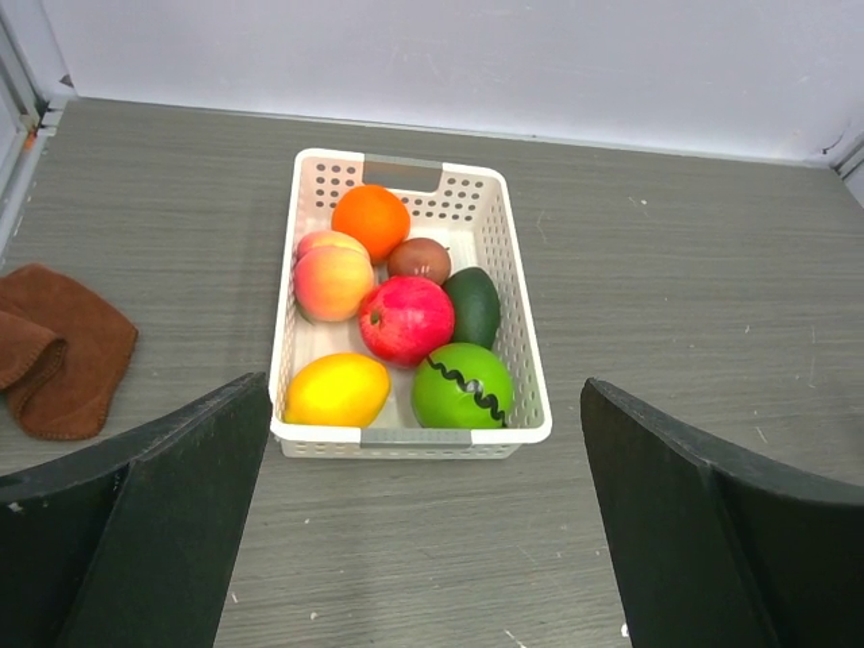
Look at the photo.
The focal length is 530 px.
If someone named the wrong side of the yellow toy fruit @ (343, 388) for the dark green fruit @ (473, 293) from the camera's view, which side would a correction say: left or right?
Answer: right
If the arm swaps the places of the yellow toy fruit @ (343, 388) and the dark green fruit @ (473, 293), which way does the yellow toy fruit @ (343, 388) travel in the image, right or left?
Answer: right
